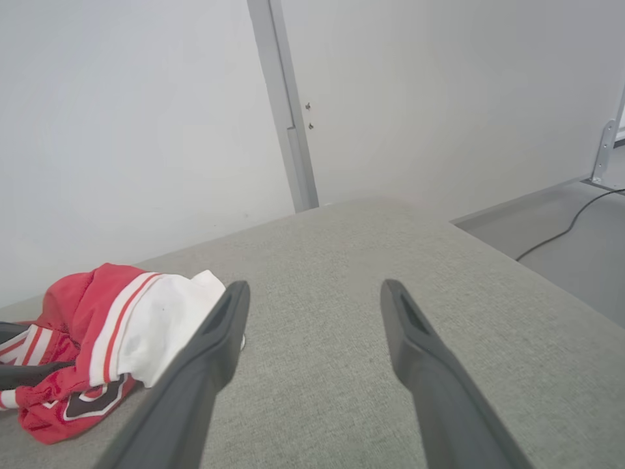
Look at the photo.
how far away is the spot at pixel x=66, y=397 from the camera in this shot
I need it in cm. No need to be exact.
22

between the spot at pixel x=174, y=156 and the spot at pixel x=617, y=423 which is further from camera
spot at pixel x=174, y=156

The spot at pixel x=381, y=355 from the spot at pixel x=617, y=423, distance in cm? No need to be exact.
15

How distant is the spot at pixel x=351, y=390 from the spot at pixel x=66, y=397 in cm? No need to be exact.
20

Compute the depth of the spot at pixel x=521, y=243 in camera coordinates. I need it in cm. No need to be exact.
92

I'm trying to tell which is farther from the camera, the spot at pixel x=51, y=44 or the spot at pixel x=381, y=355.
spot at pixel x=51, y=44

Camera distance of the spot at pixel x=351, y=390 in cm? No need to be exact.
23

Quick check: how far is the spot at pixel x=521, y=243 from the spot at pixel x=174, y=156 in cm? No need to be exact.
94

